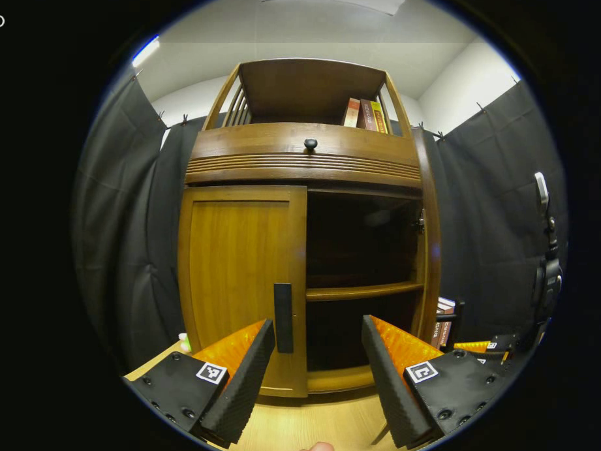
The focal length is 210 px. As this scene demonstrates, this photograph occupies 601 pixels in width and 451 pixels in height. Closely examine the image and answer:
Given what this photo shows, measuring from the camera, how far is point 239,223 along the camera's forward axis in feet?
1.20

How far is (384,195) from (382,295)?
0.782 ft

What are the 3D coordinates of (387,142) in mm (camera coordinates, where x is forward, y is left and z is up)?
(419, -197, 221)

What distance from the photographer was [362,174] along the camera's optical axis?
0.39 metres

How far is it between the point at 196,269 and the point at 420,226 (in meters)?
0.52

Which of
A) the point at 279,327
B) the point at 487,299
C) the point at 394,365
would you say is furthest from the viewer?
the point at 487,299

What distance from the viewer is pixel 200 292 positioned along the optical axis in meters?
0.35

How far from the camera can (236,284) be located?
359mm

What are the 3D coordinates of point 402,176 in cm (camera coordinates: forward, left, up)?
(40.9, -22.2, 12.4)

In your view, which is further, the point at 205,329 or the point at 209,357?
the point at 205,329

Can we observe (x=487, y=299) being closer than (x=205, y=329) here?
No

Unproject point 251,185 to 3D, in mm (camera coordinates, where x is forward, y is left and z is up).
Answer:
(369, 90, 83)

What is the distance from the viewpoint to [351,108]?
0.61 meters

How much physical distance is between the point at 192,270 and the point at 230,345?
11.87 inches

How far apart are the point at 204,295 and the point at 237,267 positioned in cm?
9.8

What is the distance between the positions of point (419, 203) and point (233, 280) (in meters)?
0.48

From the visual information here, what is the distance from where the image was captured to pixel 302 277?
0.36 meters

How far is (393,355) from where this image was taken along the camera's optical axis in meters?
0.09

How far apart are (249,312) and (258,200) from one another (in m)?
0.24

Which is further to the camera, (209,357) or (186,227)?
(186,227)

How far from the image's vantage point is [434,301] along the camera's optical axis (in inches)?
13.60

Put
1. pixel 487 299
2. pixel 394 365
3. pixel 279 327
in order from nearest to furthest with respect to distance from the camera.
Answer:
pixel 394 365, pixel 279 327, pixel 487 299

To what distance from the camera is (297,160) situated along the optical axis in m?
0.37
